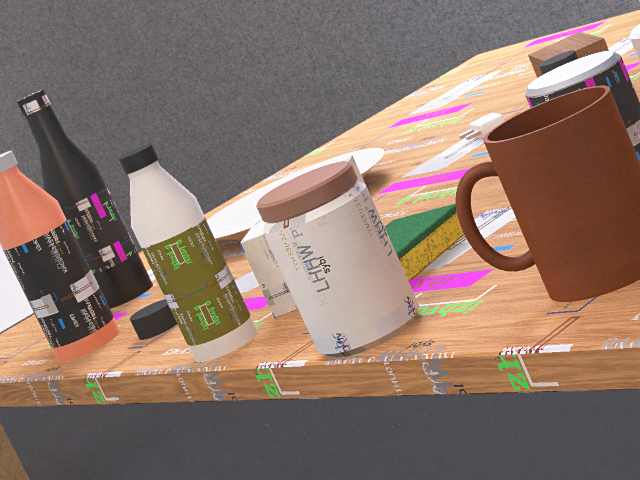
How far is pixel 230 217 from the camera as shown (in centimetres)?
179.7

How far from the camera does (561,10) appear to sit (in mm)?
4102

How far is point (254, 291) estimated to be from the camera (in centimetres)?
146.7

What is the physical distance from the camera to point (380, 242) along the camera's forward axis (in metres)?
1.134

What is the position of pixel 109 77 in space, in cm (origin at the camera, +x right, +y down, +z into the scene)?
(-70.9, -54.7, 548.7)

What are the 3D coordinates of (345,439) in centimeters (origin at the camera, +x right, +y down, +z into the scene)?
(5.1, 40.0, 326.7)

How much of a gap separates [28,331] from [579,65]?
0.794m

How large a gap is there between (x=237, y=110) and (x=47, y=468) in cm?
152.5

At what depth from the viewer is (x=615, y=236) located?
3.344 ft

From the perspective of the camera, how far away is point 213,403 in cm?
392.9

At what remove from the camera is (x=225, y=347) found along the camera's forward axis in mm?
1294

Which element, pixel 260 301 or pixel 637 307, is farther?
pixel 260 301

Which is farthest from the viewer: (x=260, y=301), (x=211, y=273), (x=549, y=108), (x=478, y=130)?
(x=478, y=130)

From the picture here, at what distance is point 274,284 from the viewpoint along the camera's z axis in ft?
4.363

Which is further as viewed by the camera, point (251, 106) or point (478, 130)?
point (251, 106)

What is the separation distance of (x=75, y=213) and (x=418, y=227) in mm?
477

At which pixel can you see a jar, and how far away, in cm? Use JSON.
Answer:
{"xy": [337, 260], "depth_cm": 111.7}

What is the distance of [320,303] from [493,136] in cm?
17.0

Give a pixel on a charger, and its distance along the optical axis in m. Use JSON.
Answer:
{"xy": [482, 126], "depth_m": 1.672}
